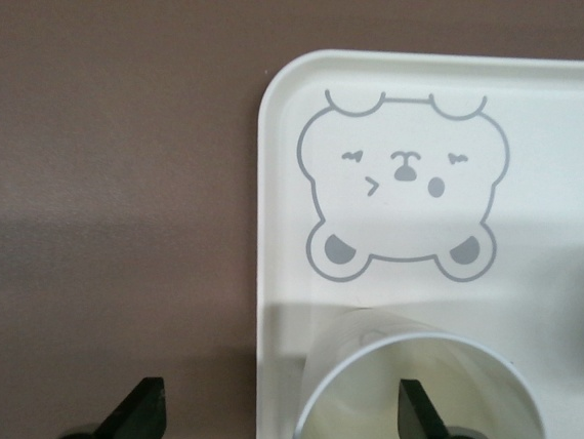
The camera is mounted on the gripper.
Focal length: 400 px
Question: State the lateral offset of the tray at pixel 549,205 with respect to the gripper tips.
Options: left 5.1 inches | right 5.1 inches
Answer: right 5.1 inches

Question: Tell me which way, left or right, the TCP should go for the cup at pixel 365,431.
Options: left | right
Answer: right

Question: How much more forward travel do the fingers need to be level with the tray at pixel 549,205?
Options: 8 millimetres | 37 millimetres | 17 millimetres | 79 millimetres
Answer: 37 millimetres

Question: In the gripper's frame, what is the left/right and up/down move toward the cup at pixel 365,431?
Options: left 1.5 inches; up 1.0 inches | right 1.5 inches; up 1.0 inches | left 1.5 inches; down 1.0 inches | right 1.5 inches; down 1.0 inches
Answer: right 1.5 inches; down 1.0 inches

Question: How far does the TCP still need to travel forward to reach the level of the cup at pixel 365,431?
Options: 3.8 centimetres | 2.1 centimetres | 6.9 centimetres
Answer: 2.1 centimetres

